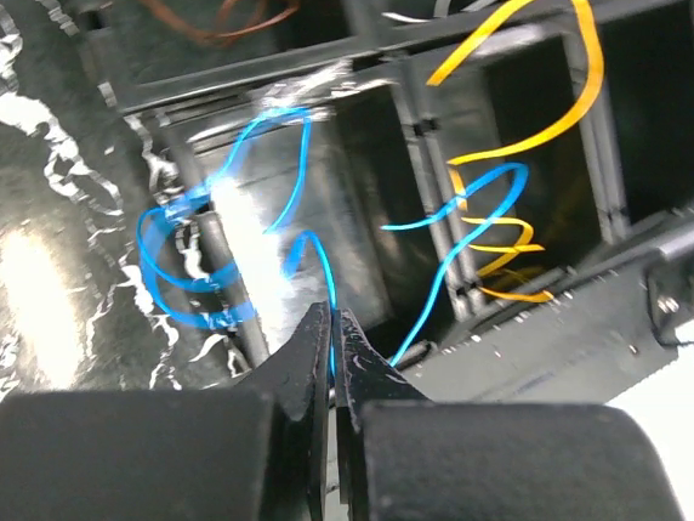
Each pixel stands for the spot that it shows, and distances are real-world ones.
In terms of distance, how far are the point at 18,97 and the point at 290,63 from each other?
14.2 cm

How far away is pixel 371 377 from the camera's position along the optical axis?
88mm

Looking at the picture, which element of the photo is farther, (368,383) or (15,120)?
(15,120)

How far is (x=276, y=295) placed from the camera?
295mm

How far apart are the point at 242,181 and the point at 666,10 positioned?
314 millimetres

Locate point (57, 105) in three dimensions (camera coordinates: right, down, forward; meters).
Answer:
(-0.149, -0.080, 0.238)

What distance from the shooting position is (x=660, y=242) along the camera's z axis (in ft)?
1.483

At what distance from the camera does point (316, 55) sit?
8.25 inches

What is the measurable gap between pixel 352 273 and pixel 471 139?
13.1 cm

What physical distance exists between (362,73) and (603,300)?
32.1 cm

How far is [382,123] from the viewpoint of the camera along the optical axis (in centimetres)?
24.8

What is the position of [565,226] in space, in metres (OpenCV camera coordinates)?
(0.151, -0.023, 0.326)

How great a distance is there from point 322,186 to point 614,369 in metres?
0.327

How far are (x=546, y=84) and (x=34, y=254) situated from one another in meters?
0.310

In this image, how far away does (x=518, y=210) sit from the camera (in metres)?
0.356

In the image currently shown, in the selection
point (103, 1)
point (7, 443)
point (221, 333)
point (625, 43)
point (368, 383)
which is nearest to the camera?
point (7, 443)

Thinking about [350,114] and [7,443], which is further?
[350,114]

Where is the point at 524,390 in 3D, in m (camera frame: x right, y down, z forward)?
(0.146, 0.107, 0.389)

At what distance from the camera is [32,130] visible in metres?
0.235

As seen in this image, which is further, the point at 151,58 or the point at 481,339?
the point at 481,339

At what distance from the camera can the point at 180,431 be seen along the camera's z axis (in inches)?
1.30

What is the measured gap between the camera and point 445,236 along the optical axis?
25.0 centimetres

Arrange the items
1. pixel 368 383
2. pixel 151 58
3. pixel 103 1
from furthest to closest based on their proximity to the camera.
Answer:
1. pixel 151 58
2. pixel 103 1
3. pixel 368 383
